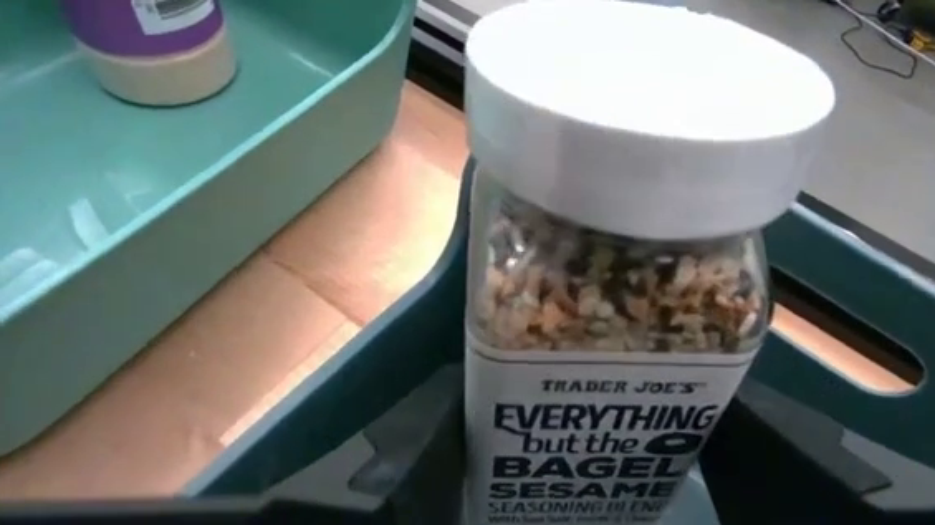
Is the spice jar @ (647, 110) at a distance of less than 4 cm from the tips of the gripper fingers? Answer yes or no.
no
